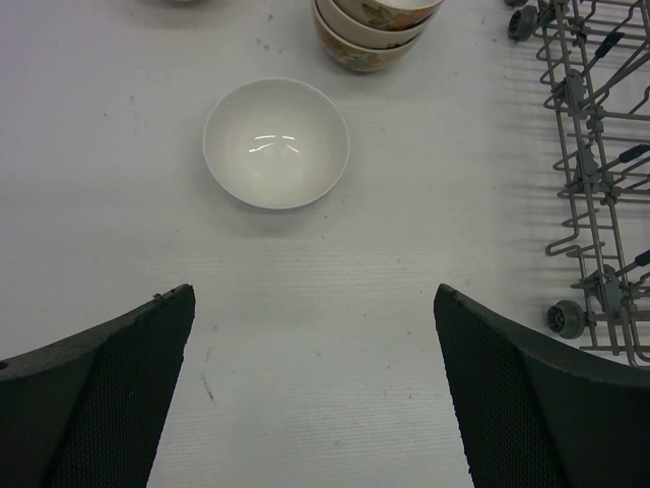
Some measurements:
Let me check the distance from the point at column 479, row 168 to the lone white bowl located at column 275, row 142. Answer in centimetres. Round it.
Approximately 21 centimetres.
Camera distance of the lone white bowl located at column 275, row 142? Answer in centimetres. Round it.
Approximately 38 centimetres.
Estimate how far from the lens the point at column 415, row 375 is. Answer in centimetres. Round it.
Approximately 36 centimetres.
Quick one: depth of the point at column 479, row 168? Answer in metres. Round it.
Approximately 0.41 metres.
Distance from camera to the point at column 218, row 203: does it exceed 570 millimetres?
No.
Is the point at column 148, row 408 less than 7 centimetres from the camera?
No.
